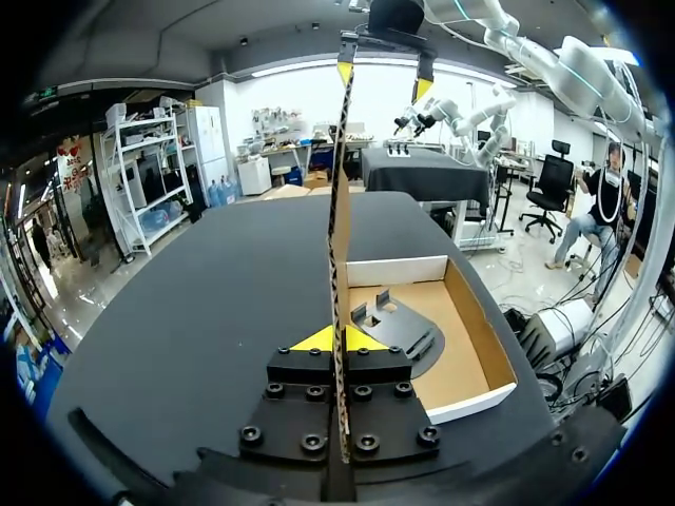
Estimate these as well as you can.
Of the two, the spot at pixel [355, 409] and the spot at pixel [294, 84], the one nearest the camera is the spot at pixel [355, 409].
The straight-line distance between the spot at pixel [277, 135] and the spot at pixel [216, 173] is 1.63 m.
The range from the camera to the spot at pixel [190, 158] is 3.06 m.
